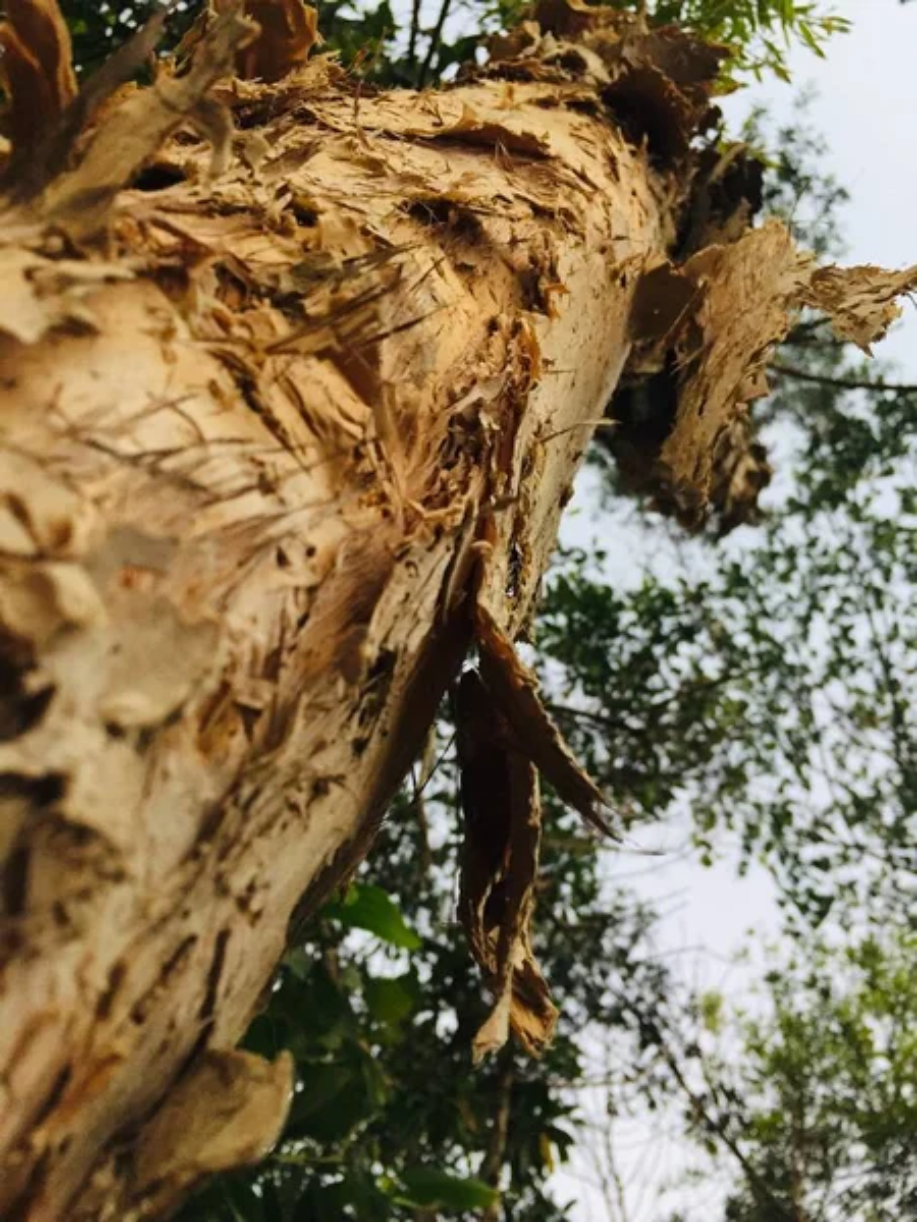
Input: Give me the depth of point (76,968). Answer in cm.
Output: 63.2
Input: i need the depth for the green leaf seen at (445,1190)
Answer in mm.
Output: 1180
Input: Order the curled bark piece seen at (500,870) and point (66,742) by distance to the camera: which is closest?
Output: point (66,742)
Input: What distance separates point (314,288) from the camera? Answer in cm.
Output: 75.6
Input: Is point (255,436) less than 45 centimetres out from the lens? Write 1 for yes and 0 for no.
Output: 0
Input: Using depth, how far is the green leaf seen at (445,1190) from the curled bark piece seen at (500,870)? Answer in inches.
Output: 16.4
